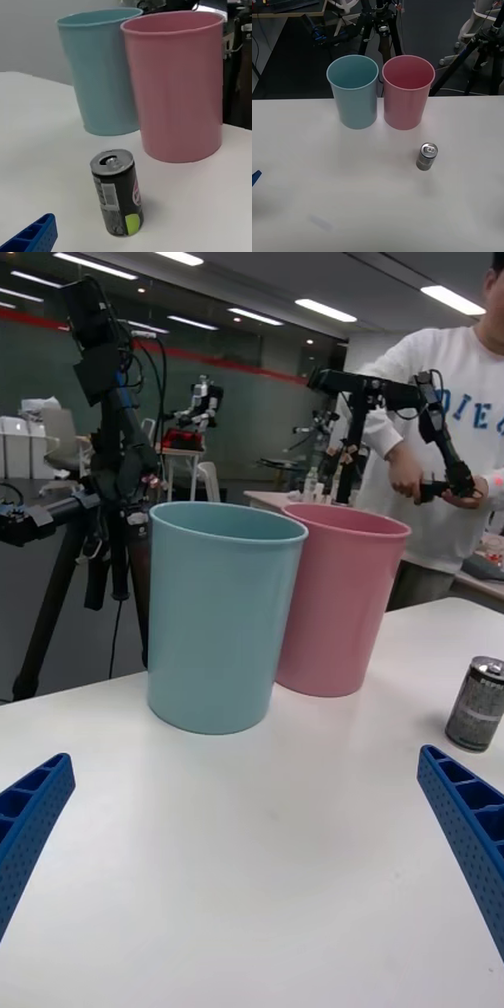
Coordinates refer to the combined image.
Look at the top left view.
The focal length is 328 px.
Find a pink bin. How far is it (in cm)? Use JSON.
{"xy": [177, 85], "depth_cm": 48.5}
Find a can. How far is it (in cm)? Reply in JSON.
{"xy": [117, 193], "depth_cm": 38.5}
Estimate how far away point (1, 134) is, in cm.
69.7
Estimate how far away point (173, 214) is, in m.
0.450
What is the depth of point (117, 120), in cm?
63.9
